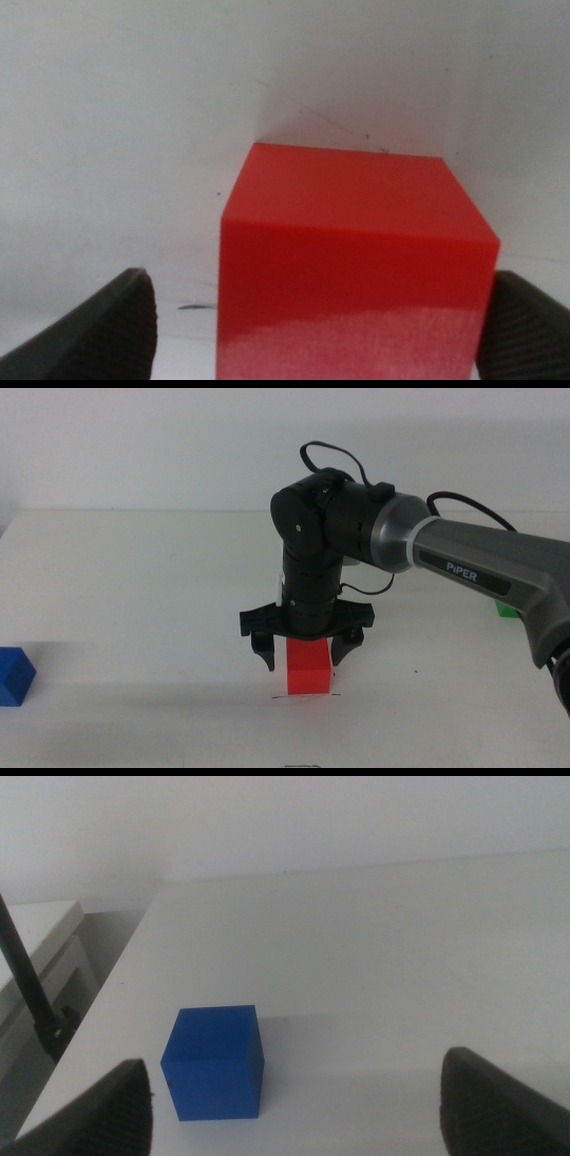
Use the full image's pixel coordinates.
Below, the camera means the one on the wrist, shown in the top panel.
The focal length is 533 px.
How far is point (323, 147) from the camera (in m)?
0.151
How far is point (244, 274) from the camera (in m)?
0.105
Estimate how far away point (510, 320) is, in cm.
10.2
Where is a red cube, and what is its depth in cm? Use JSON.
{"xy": [355, 249], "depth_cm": 10.2}
